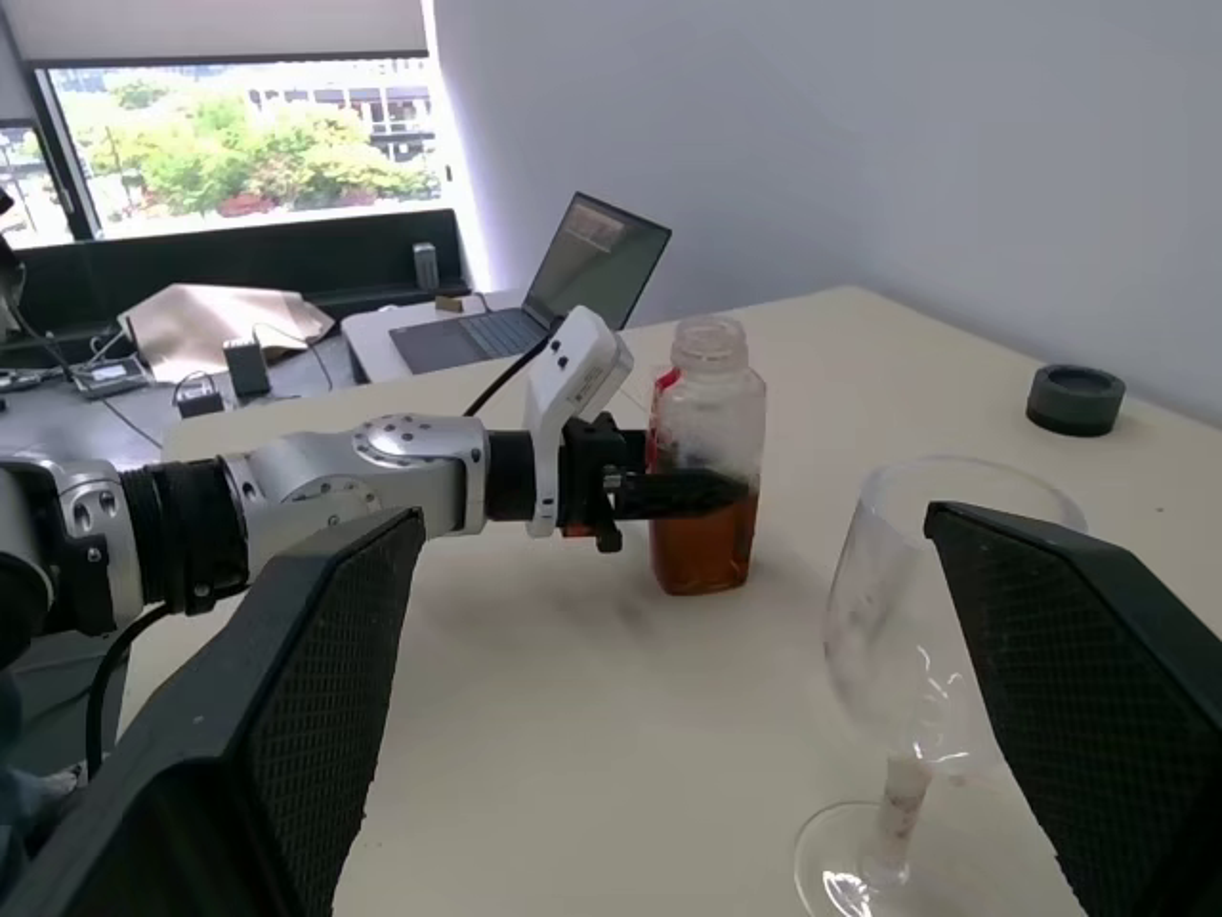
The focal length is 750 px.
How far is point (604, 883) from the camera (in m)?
0.287
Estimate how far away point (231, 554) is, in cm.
31.6
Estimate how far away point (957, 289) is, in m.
0.744
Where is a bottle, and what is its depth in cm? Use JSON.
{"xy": [707, 425], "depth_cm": 37.0}
